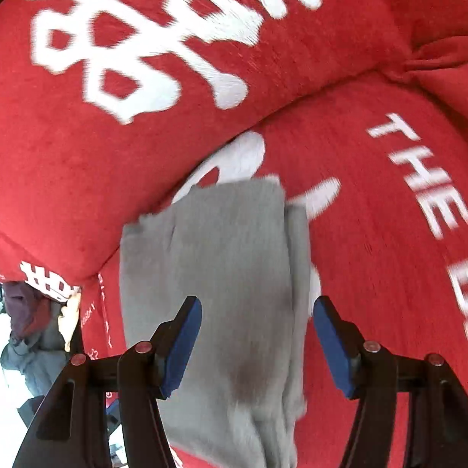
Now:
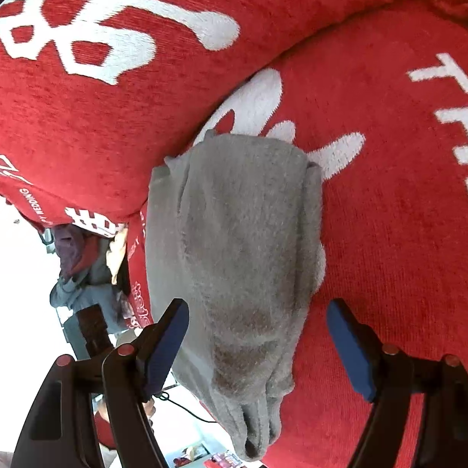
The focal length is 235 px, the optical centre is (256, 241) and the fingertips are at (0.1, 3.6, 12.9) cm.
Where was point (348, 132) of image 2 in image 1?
[325, 178]
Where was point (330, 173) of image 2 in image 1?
[314, 212]
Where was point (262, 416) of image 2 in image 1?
[280, 441]
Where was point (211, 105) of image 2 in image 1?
[196, 162]
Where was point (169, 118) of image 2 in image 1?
[161, 168]
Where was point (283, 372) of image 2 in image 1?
[296, 388]
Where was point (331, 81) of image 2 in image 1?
[308, 139]
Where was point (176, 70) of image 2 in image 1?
[186, 121]
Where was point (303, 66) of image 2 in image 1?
[283, 129]
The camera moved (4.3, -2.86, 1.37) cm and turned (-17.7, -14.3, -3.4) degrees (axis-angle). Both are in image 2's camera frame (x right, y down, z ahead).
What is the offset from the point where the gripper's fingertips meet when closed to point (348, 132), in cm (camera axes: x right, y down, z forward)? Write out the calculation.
In image 1: (325, 178)
Lens distortion: too large to triangulate
Depth ≈ 11.5 cm
Right of the camera ≈ 5.2 cm
Down from the camera ≈ -6.1 cm
From the fingertips = (right, down, depth) - fingertips = (5.2, -6.1, 11.5) - (0.1, 3.6, 12.9) = (5.1, -9.7, -1.4) cm
Between the fingers? no
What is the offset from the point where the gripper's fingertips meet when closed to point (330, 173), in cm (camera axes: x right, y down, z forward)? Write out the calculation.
In image 1: (314, 212)
Lens distortion: small
Corrected for the turn = (314, 212) rotated by (17.7, 14.3, 3.4) degrees = (396, 131)
Shift in x = 396 - 330 = 66 px
Pixels from centre = 396 - 256 = 140 px
Depth = (focal length · move right - pixels from centre · move ahead) / shift = (235 · 4.3 - 140 · 1.37) / 66 = (1010.5 - 191.8) / 66 = 818.7 / 66 = 12.4 cm
Right of the camera ≈ 4.2 cm
Down from the camera ≈ -3.8 cm
From the fingertips = (right, down, depth) - fingertips = (4.2, -3.8, 12.4) - (0.1, 3.6, 12.9) = (4.1, -7.4, -0.5) cm
Between the fingers? no
